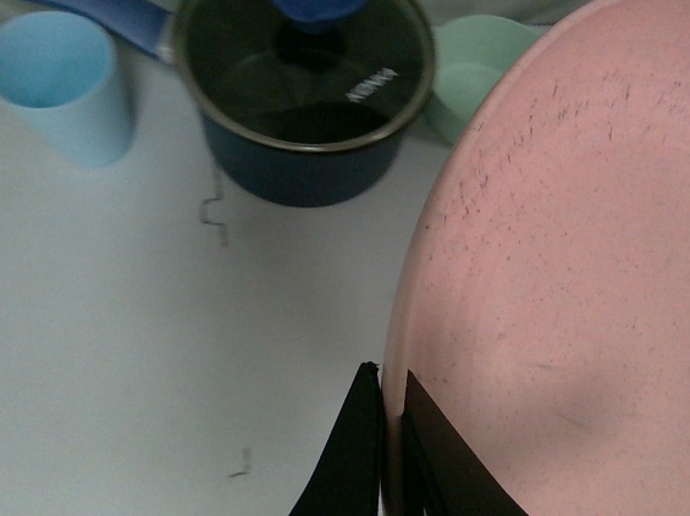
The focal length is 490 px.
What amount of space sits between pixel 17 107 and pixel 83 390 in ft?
0.59

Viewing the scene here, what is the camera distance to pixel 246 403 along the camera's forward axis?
0.32 meters

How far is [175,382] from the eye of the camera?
0.32 meters

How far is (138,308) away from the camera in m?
0.33

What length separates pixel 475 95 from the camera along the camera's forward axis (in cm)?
42.9

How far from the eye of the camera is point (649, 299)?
0.15 meters

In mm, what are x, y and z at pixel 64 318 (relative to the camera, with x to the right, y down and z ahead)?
(-190, 41, 322)

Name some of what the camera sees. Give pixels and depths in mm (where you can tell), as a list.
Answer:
- pink plate (575,271): 141 mm
- dark pot (301,88)

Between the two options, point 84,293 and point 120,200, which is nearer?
point 84,293

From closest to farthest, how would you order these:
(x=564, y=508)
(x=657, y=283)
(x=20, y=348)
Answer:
(x=564, y=508)
(x=657, y=283)
(x=20, y=348)

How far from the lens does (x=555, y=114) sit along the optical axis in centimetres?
13.9

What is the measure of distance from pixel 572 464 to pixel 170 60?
1.079ft

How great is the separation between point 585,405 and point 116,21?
0.34m

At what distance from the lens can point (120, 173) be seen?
0.36 metres

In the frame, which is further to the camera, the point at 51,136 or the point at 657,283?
the point at 51,136

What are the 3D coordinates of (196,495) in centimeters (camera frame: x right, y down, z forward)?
(-9.2, 14.6, 29.3)

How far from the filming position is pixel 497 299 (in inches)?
5.06

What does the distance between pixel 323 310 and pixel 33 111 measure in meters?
0.22
